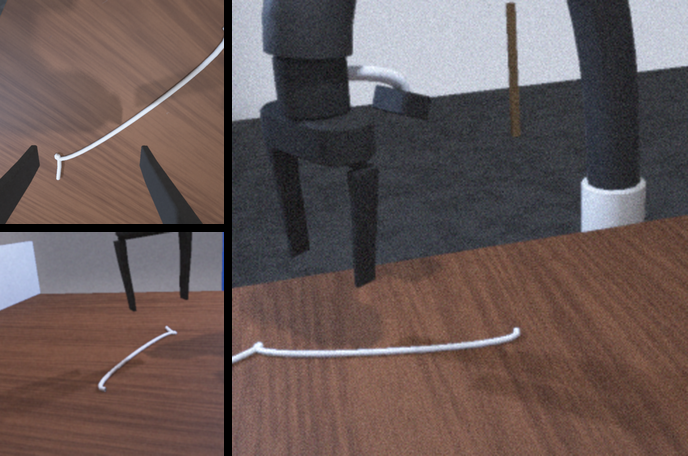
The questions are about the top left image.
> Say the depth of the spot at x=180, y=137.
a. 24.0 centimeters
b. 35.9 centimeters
a. 24.0 centimeters
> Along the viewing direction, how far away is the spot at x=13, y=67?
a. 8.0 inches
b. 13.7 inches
a. 8.0 inches
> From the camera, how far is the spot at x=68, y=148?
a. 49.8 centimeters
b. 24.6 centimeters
b. 24.6 centimeters
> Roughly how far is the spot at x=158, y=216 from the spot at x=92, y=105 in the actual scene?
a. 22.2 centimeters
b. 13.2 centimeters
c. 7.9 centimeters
a. 22.2 centimeters
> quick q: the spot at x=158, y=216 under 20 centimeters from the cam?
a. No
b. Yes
a. No
